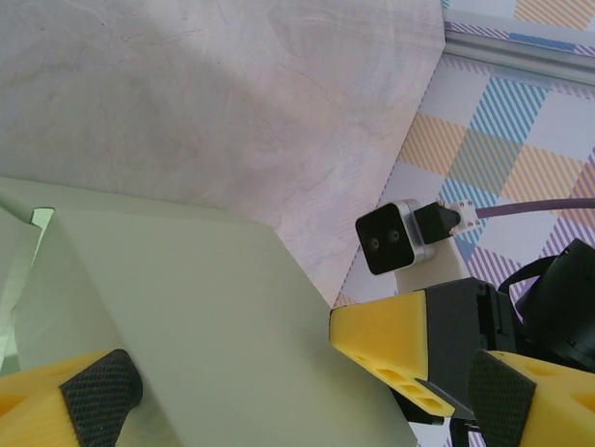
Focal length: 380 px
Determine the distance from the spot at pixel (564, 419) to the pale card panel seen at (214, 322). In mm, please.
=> 104 mm
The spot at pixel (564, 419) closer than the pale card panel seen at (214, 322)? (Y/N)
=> Y
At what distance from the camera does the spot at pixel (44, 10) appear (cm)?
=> 12.1 cm
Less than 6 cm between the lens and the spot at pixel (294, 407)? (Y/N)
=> N
